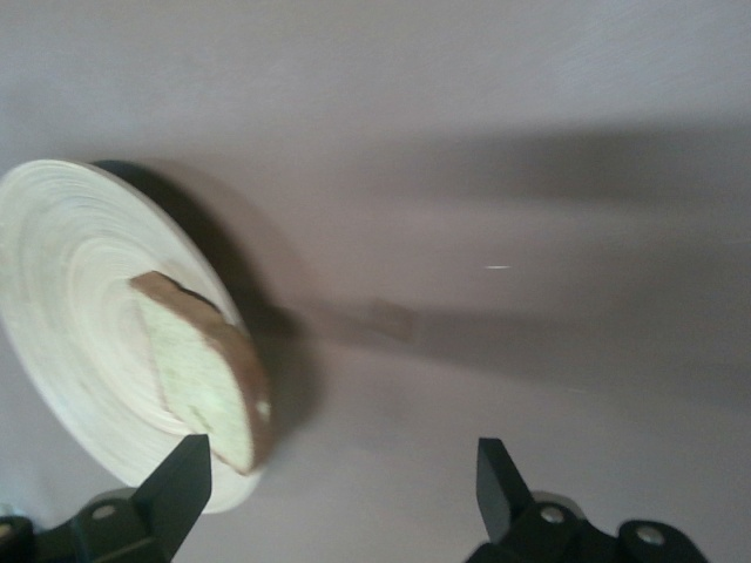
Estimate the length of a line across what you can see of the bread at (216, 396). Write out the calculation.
True size ~ 12.3 cm
Endpoints: (186, 289), (238, 473)
Size in pixels = sqrt((238 - 186)**2 + (473 - 289)**2) = 191 px
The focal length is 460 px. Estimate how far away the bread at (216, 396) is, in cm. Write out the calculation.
Depth = focal length * true size / size in pixels = 460 * 12.3 / 191 = 29.6 cm
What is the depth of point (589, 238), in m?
0.207
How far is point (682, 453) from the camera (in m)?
0.221
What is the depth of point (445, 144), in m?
0.221
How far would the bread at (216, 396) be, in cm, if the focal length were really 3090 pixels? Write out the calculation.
Depth = focal length * true size / size in pixels = 3090 * 12.3 / 191 = 199.0 cm
